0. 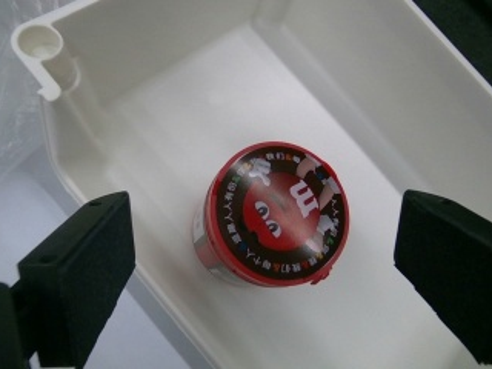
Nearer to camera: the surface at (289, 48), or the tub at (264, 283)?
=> the tub at (264, 283)
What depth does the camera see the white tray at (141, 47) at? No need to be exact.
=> 0.19 m
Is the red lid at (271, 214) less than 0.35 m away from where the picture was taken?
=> yes
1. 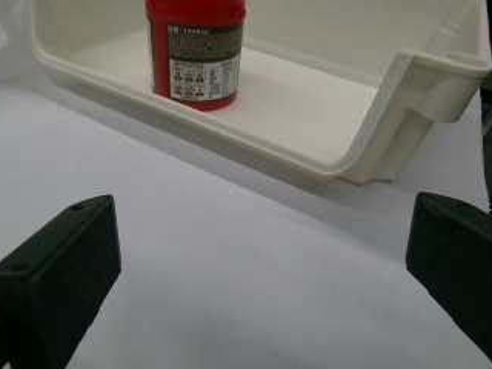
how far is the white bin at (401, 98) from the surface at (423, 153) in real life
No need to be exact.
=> 0.11 m
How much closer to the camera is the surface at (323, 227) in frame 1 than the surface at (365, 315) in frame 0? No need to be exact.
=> 0.05 m
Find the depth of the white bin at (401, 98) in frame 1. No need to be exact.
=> 0.15 m
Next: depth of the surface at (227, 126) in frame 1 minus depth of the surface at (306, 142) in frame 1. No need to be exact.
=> -0.04 m
